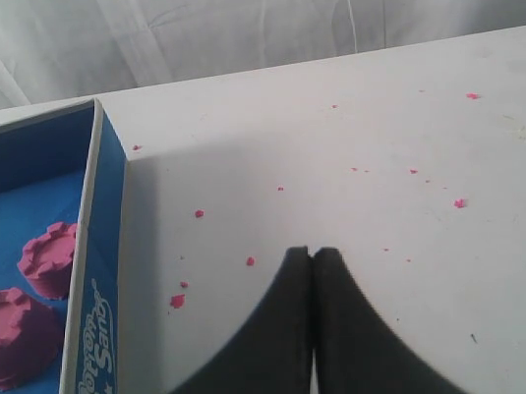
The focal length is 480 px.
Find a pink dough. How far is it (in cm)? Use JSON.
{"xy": [44, 264], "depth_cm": 42.9}
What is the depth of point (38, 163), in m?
0.55
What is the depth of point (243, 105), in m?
0.64
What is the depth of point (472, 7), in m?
0.74
